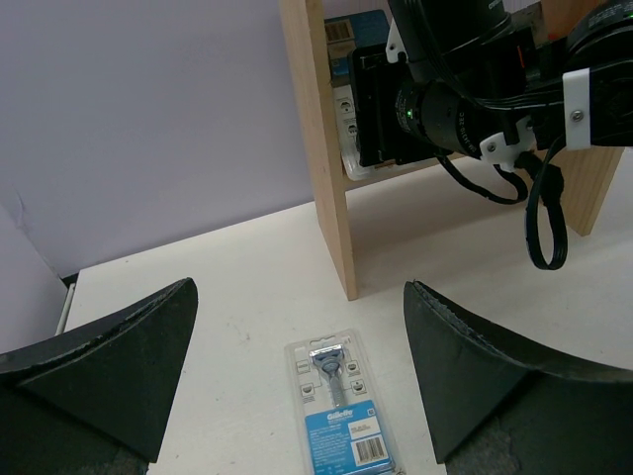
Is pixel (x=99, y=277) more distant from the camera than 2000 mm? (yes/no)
No
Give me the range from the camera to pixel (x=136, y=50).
550 mm
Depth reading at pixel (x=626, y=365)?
444 mm
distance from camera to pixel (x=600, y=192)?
559 mm
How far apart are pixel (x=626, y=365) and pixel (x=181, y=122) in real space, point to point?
692 mm
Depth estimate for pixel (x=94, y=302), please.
663 mm
